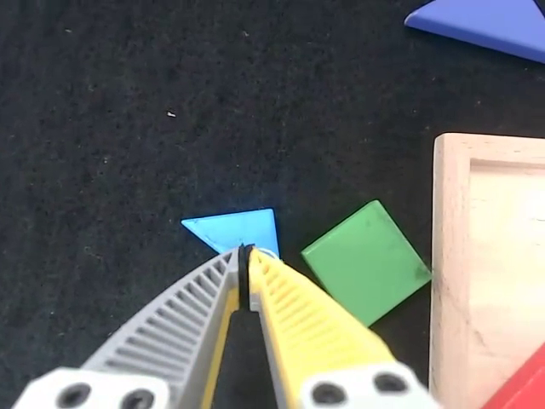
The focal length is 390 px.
Prompt: In terms of depth, which comes first from the camera: the surface at (153, 333) or the surface at (41, 318)?
(A) the surface at (153, 333)
(B) the surface at (41, 318)
Response: (A) the surface at (153, 333)

Prompt: If I'm looking through this camera, how far away is the surface at (456, 231)?
(A) 15 cm
(B) 7 cm
(C) 4 cm
(D) 29 cm
Response: (A) 15 cm

Prompt: how far away is the surface at (67, 54) from the camera in this shot
(A) 6 cm
(B) 16 cm
(C) 10 cm
Response: (B) 16 cm

Prompt: Can you tell if the surface at (301, 362) is closer to the camera than the surface at (515, 383)?
(A) Yes
(B) No
Response: (A) Yes

Prompt: Let me know the depth of the surface at (200, 254).
(A) 15 cm
(B) 6 cm
(C) 23 cm
(D) 9 cm
Response: (A) 15 cm

